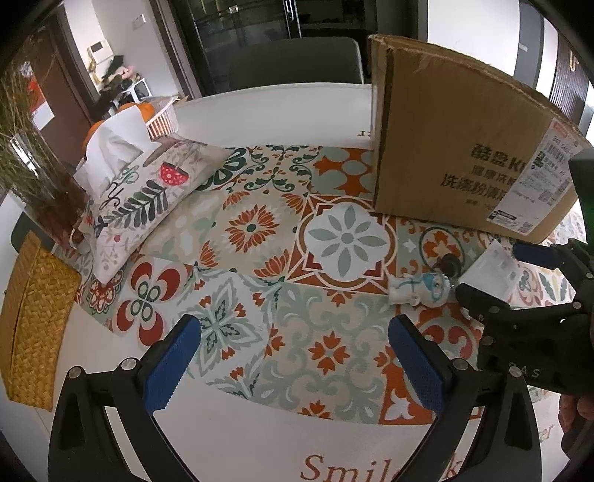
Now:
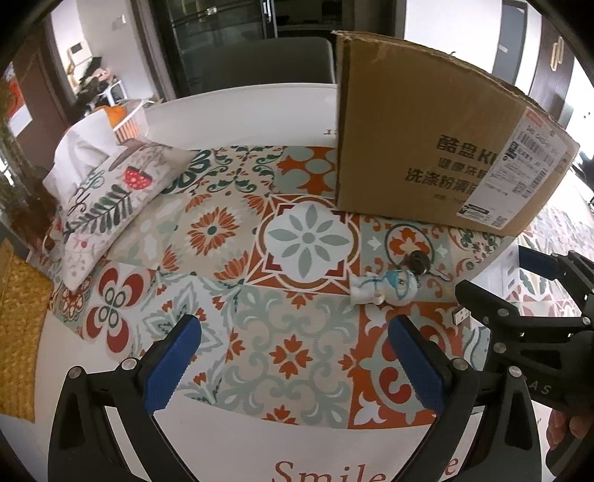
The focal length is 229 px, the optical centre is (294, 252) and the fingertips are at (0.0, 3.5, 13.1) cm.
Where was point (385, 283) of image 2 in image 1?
[422, 285]
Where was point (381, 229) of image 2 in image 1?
[415, 231]
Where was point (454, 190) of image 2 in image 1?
[486, 196]
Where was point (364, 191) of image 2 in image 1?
[402, 195]
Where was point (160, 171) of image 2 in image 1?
[196, 168]
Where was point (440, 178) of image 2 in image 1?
[473, 184]
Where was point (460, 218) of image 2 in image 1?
[490, 223]
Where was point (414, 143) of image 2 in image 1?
[451, 150]
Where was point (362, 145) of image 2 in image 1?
[402, 151]
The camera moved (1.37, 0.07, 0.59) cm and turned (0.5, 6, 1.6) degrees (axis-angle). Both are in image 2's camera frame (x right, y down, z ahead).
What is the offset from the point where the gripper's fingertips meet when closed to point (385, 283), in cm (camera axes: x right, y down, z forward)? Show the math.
Match in image 1: (422, 285)
Lens distortion: too large to triangulate
Depth by eye ≈ 14.9 cm
Right of the camera ≈ 6.3 cm
Down from the camera ≈ 2.2 cm
From the fingertips = (right, down, depth) − fingertips = (6.3, 2.2, 14.9) − (0.0, 3.5, 13.1) = (6.3, -1.3, 1.8) cm
Between the fingers? no
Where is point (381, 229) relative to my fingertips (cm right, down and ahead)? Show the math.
Match in image 1: (415, 231)
Lens distortion: too large to triangulate
Depth by eye ≈ 20.0 cm
Right of the camera ≈ 8.0 cm
Down from the camera ≈ -2.1 cm
From the fingertips = (right, down, depth) − fingertips = (8.0, -2.1, 20.0) − (0.0, 3.5, 13.1) = (8.0, -5.6, 6.9) cm
Between the fingers? no
